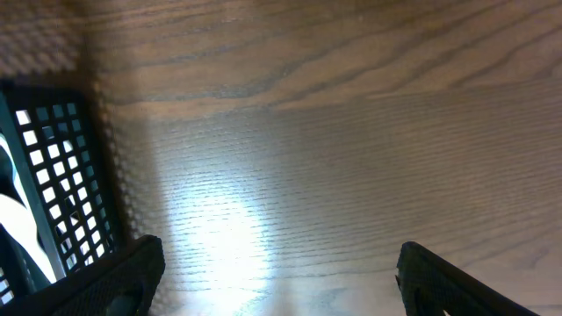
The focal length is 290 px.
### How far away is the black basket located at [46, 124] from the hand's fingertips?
17.8cm

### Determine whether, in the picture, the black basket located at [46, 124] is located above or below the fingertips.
above

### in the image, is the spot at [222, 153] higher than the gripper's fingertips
yes

